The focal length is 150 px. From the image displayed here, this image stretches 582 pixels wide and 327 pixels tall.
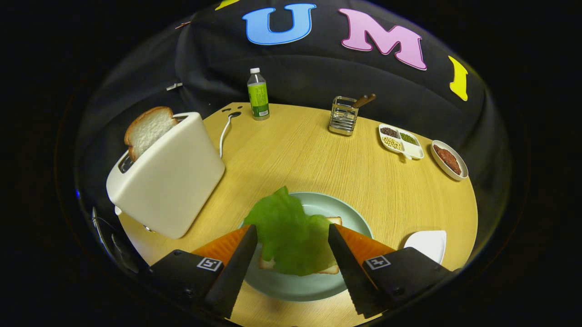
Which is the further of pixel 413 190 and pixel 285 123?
pixel 285 123

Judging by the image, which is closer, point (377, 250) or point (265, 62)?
point (377, 250)

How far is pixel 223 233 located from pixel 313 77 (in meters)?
0.65

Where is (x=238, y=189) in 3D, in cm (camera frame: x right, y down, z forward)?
(-11.3, 4.5, 28.0)

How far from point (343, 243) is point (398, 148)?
1.285 ft

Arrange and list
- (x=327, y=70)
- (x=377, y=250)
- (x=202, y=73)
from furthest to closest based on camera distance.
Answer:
1. (x=202, y=73)
2. (x=327, y=70)
3. (x=377, y=250)

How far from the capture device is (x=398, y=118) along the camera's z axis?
50.4 cm

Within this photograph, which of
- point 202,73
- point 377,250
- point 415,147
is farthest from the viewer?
point 202,73

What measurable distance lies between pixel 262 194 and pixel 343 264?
8.33 inches

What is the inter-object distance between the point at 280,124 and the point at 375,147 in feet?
1.04

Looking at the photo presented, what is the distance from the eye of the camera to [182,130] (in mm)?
169

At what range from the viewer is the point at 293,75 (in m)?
0.51

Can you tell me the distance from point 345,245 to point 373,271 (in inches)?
1.73

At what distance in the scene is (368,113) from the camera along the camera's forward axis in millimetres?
544

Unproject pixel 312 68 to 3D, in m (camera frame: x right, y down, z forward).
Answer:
(0.067, -0.467, 0.464)

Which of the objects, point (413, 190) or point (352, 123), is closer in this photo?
point (413, 190)

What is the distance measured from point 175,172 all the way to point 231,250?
16.9 cm

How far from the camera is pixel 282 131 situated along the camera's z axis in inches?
17.45

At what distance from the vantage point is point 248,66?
1.650 ft

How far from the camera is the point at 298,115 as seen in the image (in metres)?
0.54

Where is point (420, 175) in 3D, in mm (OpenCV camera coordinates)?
(342, 18, 302)

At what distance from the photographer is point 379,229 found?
0.21m

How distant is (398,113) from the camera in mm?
487
